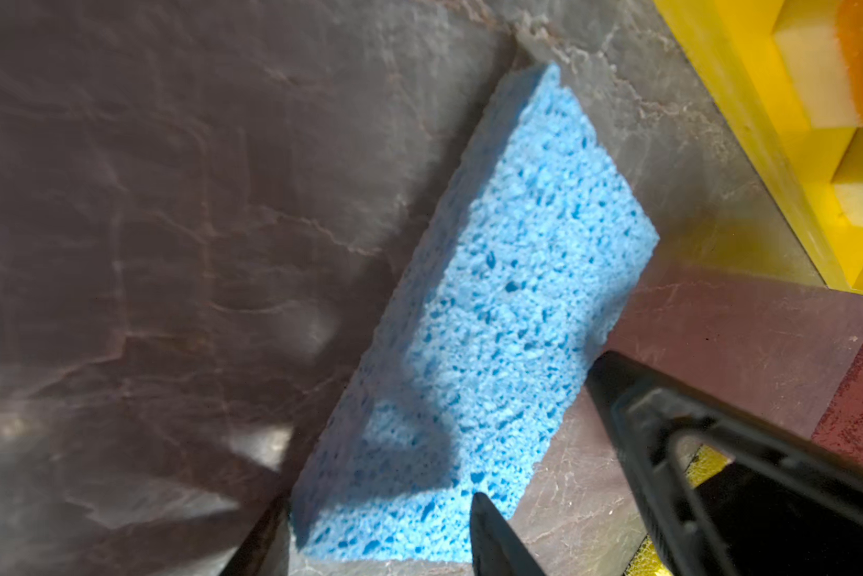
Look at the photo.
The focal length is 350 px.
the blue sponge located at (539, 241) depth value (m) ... 0.09
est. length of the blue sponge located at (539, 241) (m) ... 0.12
